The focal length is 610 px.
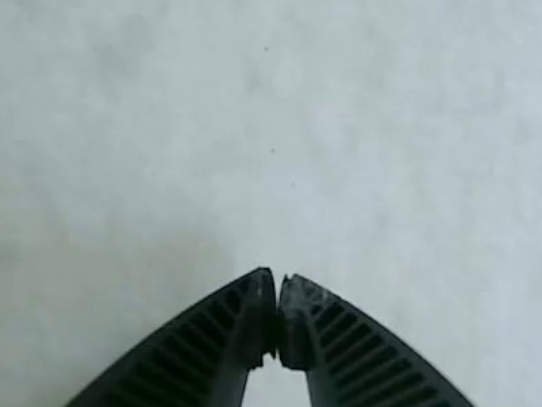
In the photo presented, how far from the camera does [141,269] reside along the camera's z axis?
166 mm

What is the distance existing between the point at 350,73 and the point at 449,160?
0.042 meters

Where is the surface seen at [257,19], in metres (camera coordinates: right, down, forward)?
(-0.004, -0.056, 0.186)

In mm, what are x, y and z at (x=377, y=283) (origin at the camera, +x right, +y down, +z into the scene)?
(32, 24, 179)

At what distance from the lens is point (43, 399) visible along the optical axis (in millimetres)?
156

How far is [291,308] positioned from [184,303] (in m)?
0.053

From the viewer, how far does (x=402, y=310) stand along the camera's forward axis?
0.179 metres

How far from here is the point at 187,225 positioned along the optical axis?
0.560 feet

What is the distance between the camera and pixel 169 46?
17.9cm

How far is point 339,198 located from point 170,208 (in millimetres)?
49

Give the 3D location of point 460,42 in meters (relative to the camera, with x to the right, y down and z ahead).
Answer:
(0.063, -0.054, 0.200)

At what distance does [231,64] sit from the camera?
182 mm

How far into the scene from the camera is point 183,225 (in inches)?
6.70

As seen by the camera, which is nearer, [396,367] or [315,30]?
[396,367]

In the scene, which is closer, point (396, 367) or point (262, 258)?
point (396, 367)

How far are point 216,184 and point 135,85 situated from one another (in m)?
0.035

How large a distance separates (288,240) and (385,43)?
0.072 metres

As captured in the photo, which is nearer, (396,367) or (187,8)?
(396,367)

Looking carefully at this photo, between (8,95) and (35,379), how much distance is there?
0.241 ft

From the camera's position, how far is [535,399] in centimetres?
18.3

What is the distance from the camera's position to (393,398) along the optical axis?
9.3 cm
